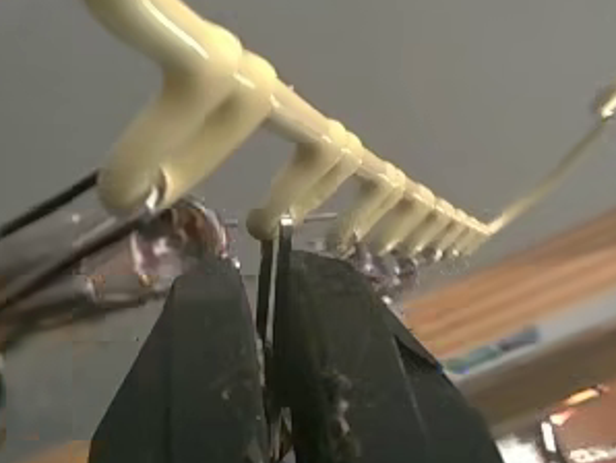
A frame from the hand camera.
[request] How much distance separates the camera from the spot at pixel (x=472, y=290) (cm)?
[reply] 51.5cm
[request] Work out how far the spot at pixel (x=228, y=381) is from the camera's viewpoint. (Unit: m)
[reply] 0.074m
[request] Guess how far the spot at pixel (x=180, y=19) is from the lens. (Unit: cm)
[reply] 9.0cm
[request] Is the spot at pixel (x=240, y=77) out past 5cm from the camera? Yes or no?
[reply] yes
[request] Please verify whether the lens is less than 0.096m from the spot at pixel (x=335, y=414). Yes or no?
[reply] yes
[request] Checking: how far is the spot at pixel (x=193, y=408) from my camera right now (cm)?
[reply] 7.1cm
